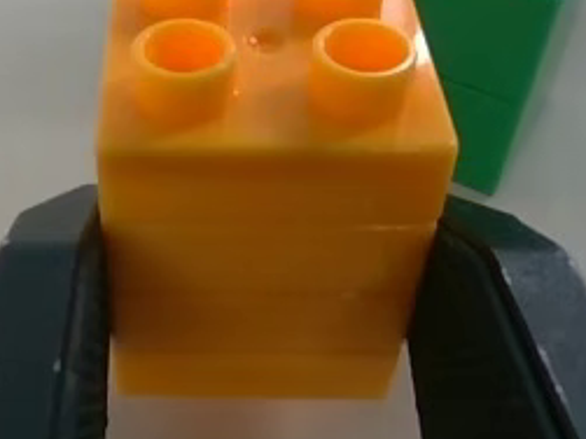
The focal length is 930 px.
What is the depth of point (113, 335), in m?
0.098
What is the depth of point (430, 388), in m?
0.088
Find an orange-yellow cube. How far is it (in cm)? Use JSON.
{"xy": [269, 169], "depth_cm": 8.2}
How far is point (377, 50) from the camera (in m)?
0.086
